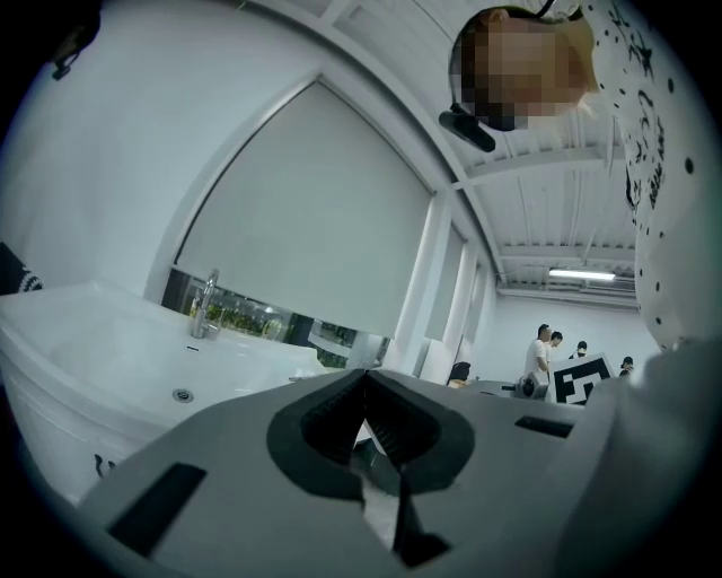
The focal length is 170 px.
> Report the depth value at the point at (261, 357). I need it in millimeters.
576 millimeters
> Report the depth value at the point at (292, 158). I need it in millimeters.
783 millimeters
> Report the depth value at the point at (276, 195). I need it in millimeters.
769 millimeters
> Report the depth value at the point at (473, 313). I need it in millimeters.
2561 millimeters
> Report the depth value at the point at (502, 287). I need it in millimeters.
3101 millimeters
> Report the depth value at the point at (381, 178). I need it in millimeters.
1185 millimeters
